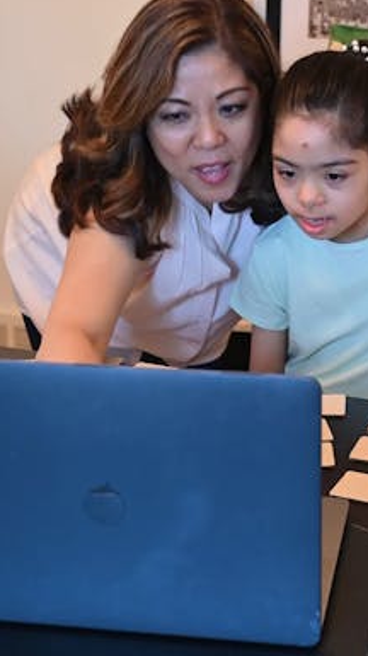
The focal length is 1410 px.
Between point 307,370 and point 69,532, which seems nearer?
point 69,532

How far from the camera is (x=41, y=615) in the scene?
122 cm

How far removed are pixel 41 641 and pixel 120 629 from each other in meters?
0.07

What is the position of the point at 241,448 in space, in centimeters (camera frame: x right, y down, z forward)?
(4, 10, 111)

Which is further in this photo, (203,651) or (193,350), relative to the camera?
(193,350)

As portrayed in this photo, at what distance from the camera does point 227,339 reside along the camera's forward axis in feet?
7.40

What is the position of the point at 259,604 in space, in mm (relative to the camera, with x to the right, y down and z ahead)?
(63, 229, 1163)

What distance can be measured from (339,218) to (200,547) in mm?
740

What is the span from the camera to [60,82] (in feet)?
10.8

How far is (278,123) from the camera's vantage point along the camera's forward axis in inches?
69.9

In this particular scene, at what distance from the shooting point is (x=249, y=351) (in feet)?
7.36

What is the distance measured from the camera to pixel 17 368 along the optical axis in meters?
1.14

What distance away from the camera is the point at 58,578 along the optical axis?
120 centimetres

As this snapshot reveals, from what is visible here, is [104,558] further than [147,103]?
No

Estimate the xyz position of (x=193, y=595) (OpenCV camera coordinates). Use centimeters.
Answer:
(1, 22, 117)

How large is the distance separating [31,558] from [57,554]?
0.02 metres

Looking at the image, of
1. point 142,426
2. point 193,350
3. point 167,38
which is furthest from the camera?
point 193,350

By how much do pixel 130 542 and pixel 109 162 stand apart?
79 centimetres

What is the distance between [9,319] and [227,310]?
1.42 metres

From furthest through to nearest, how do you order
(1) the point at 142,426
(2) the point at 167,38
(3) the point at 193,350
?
(3) the point at 193,350 → (2) the point at 167,38 → (1) the point at 142,426

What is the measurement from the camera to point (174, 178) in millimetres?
1898

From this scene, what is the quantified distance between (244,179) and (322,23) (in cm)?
117

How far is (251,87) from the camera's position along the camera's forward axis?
70.8 inches
